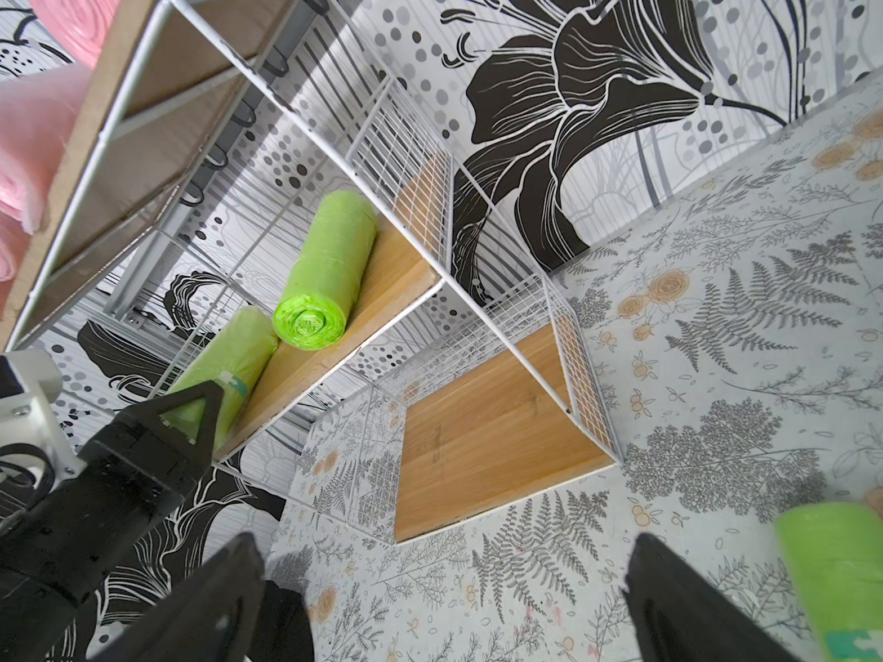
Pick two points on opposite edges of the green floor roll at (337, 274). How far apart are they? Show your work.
Real span ~ 4.5 cm
Edge pixels: (298, 259), (360, 283)
Span in the image = sqrt((360 - 298)**2 + (283 - 259)**2) = 66 px
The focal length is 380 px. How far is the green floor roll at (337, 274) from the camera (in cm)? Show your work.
Depth = focal length * real span / span in the image = 380 * 4.5 / 66 = 25.9 cm
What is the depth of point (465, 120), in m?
0.462
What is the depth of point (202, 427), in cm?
29.1
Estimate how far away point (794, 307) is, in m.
0.311
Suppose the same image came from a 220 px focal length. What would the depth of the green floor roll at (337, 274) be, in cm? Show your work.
Depth = focal length * real span / span in the image = 220 * 4.5 / 66 = 15.0 cm
